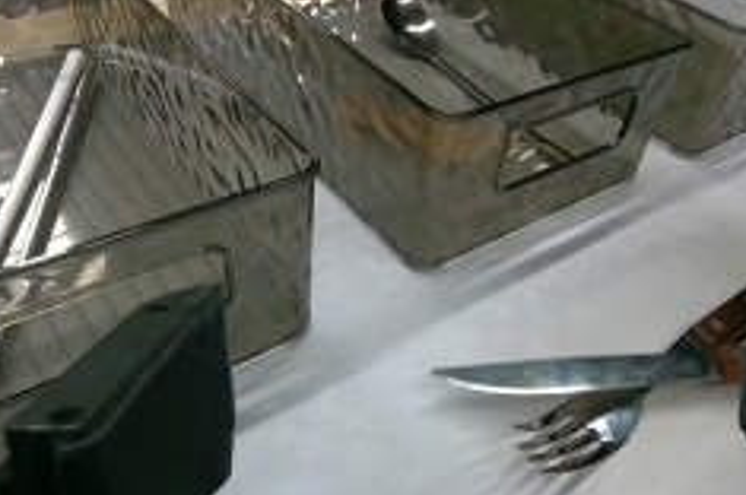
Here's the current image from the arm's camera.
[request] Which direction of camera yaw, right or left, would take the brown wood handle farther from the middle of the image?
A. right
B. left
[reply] B. left
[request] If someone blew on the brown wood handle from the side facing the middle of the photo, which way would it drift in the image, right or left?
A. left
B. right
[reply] B. right
